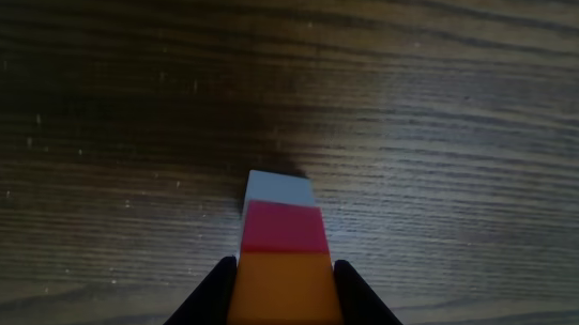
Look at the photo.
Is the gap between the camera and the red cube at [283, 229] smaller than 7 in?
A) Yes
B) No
A
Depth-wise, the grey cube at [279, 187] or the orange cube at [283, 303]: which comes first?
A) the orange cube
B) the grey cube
A
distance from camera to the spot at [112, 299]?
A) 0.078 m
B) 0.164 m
B
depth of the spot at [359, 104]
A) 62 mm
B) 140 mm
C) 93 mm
B
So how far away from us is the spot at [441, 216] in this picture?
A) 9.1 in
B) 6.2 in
B
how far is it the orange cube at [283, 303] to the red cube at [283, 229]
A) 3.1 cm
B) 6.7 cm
A
